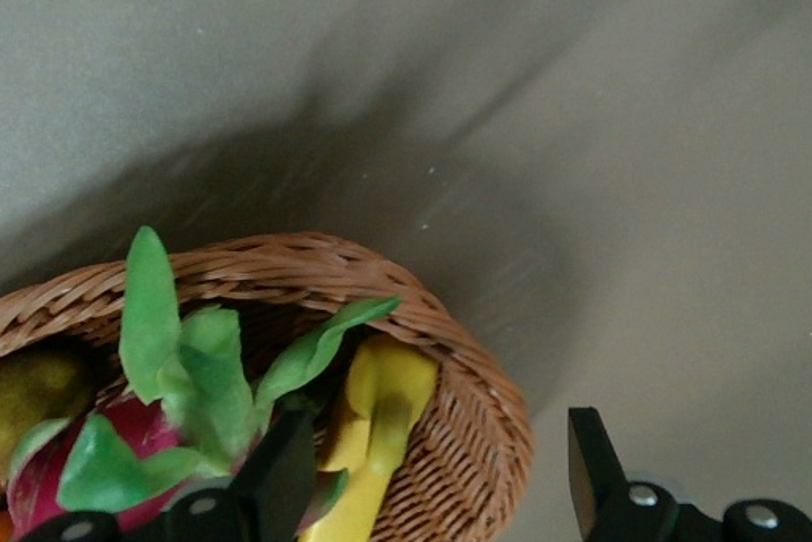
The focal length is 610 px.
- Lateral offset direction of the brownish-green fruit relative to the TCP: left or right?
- left
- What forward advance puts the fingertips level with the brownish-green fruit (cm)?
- 9.0 centimetres
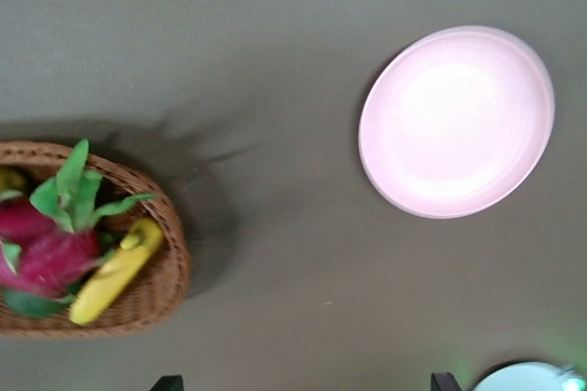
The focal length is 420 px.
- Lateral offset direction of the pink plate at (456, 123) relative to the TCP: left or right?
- right
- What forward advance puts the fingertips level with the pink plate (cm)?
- 29.4 centimetres
